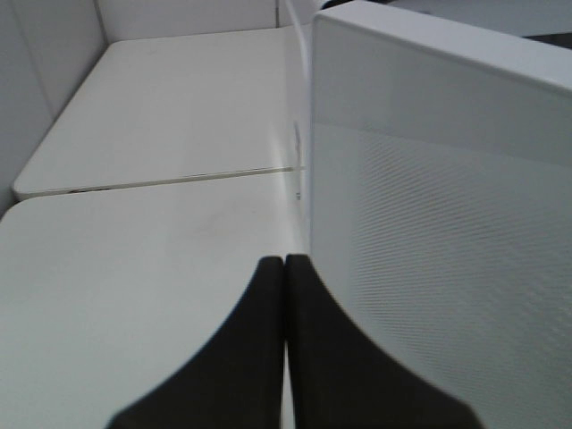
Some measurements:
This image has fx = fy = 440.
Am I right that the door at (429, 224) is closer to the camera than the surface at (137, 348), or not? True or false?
True

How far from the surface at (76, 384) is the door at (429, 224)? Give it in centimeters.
29 cm

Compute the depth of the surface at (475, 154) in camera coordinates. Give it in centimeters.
19 cm

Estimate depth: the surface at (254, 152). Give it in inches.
24 in

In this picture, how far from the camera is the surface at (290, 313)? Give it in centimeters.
9 cm

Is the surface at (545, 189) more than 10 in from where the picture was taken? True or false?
False

